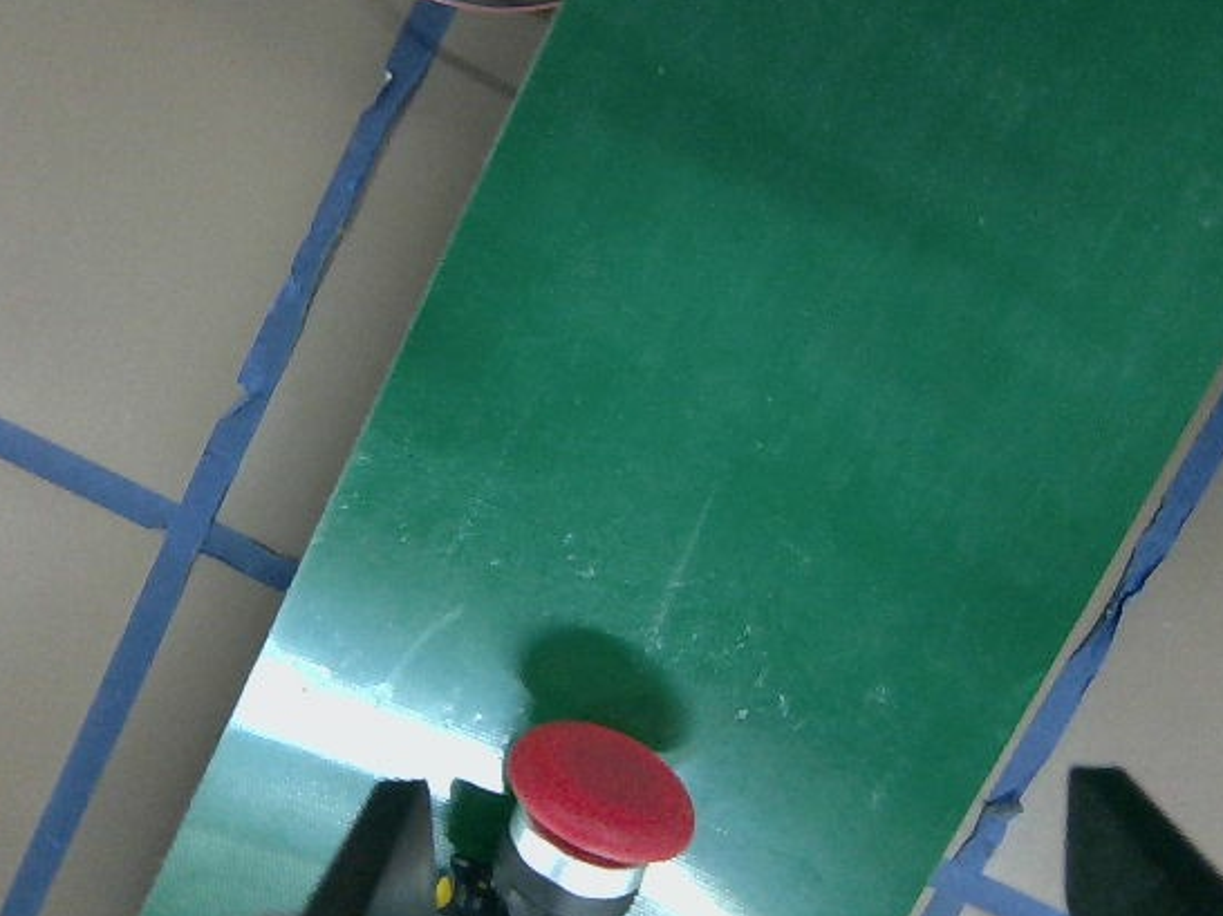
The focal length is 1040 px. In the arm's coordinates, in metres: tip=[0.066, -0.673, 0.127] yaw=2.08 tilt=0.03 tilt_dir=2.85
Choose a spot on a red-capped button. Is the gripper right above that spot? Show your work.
Red-capped button: at (594, 787)
Spot straight below the gripper: (717, 673)
Gap right in the picture ≈ -0.026 m
Gap up in the picture ≈ -0.020 m
Picture right, in the arm's axes = (cos(yaw), sin(yaw)) = (cos(2.08), sin(2.08)) = (-0.487, 0.873)
Picture up, in the arm's axes = (-sin(yaw), cos(yaw)) = (-0.873, -0.487)
Move = gap right × picture right + gap up × picture up = -0.026 × (-0.487, 0.873) + (-0.020) × (-0.873, -0.487) = (0.030, -0.013) m
Goal = tip + move = (0.066, -0.673) + (0.030, -0.013) = (0.096, -0.686) m
Length of the move = √(0.030² + (-0.013)²) = 0.033 m
Lined up (within 0.02 m)? 0.033 ≥ 0.02, so no
